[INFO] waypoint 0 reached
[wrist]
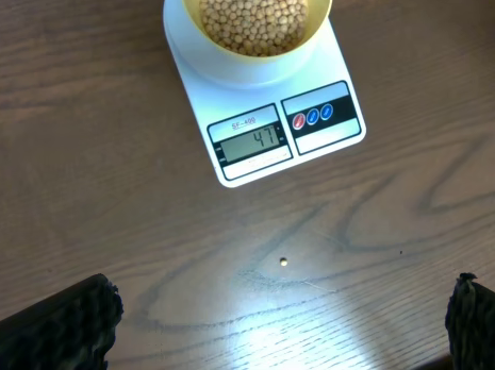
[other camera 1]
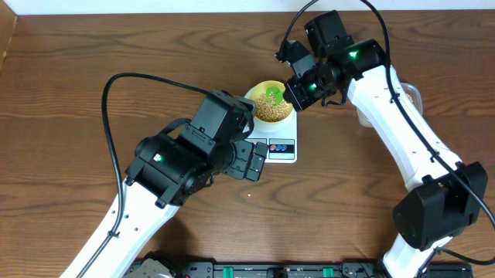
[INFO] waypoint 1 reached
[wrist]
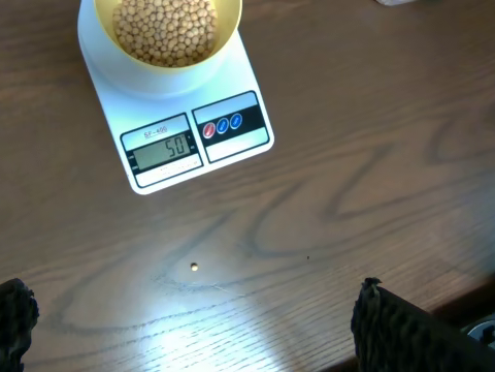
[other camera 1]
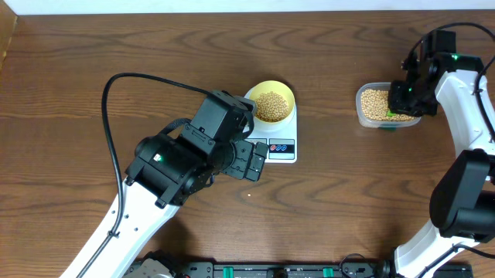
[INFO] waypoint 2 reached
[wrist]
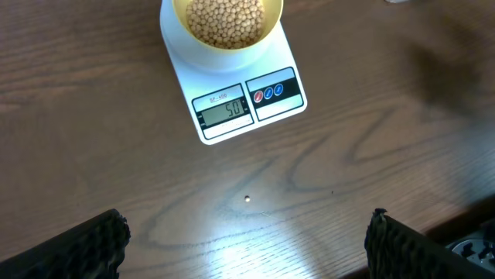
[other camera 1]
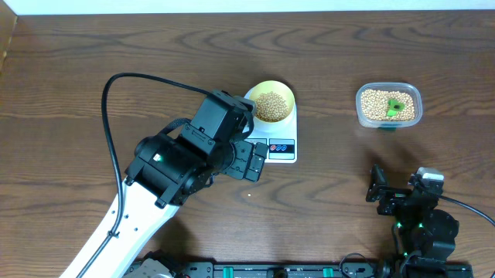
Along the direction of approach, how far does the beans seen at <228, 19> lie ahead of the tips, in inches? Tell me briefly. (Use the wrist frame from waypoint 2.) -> 10.2 inches along the approach axis.
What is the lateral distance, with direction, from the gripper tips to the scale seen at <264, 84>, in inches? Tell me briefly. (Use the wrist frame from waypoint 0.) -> 0.8 inches left, more or less.
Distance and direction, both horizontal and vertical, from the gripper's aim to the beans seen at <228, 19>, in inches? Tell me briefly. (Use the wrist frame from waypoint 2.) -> Shift 1.0 inches left and 2.8 inches up.
